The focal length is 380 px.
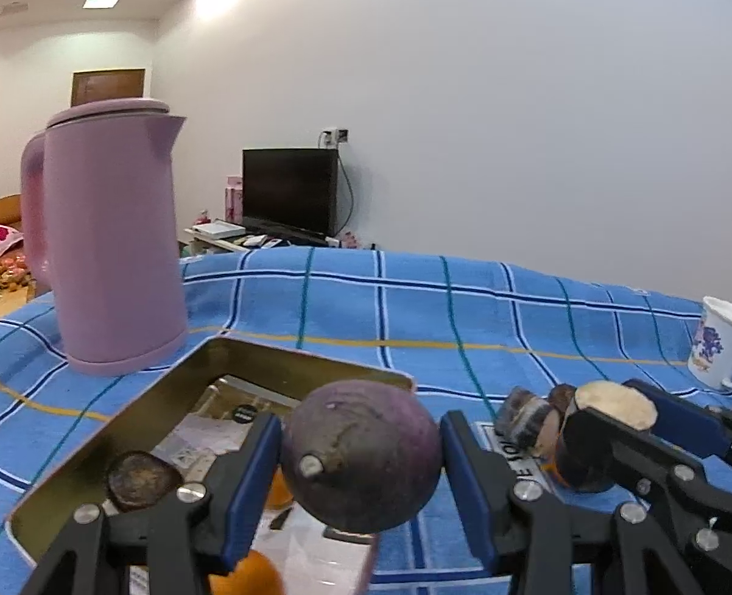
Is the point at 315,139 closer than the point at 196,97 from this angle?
Yes

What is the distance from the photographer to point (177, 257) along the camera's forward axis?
317mm

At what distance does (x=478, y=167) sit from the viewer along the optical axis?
1.411 m

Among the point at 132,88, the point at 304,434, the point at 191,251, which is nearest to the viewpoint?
the point at 304,434

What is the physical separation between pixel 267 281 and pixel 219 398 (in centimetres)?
17.2

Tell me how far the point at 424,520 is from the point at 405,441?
0.116m

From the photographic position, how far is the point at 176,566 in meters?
0.048

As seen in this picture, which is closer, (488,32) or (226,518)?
(226,518)

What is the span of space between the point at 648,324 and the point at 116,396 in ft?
1.973

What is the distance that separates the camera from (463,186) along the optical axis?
1.475m

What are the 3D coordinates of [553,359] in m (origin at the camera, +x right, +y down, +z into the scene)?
(0.195, 0.062, 0.349)

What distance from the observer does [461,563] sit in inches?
5.76

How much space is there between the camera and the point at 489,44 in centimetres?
122.2

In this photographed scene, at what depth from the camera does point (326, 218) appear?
5.930ft

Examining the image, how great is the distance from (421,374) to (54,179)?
35.2cm

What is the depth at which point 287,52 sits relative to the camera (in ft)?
6.197

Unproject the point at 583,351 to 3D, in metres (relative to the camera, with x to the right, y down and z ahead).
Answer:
(0.252, 0.058, 0.375)

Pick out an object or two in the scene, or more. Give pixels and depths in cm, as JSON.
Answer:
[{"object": "round purple fruit", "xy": [363, 455], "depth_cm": 9.0}]
